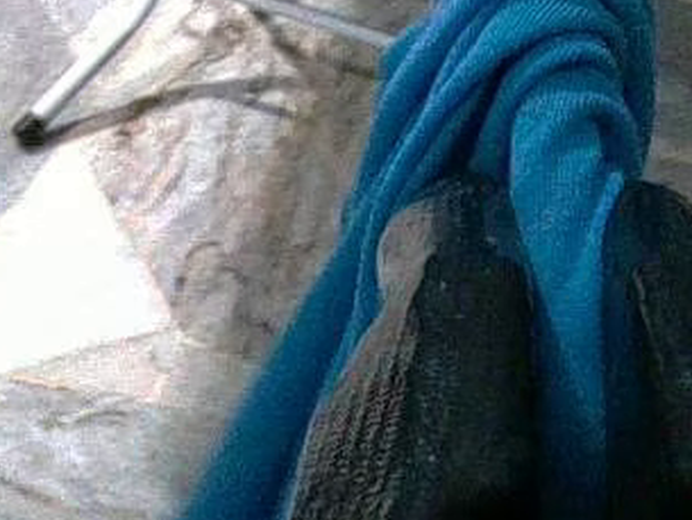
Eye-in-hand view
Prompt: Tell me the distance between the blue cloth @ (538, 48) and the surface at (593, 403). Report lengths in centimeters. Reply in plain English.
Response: Measured point to point, the blue cloth @ (538, 48) and the surface at (593, 403) are 3.7 cm apart.

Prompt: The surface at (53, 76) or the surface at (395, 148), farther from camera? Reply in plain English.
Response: When the surface at (53, 76) and the surface at (395, 148) are compared by camera distance, the farther is the surface at (53, 76).

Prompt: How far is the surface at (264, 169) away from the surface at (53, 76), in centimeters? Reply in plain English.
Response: The surface at (264, 169) and the surface at (53, 76) are 27.0 cm apart.

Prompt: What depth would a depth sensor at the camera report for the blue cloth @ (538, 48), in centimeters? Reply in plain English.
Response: Looking through the camera, the blue cloth @ (538, 48) is about 9.0 cm away.

